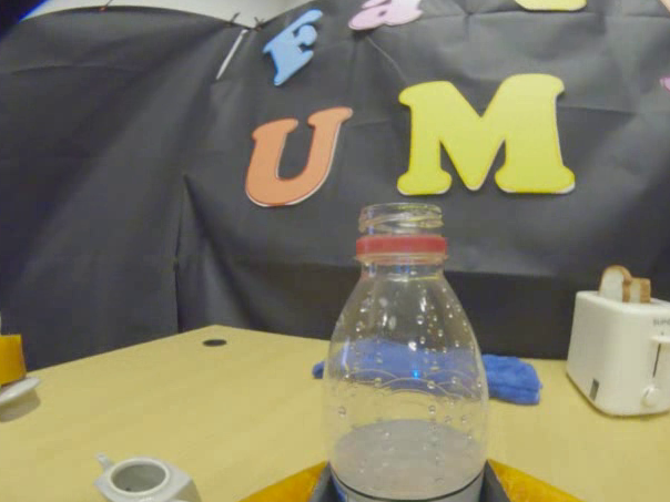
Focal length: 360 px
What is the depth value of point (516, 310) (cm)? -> 59.3 cm.
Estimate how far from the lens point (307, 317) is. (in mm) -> 865 mm.
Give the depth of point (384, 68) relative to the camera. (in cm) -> 86.1 cm.
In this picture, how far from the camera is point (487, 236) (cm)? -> 63.1 cm.
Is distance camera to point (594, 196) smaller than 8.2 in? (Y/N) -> N.
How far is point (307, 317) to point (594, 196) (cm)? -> 70.4 cm.
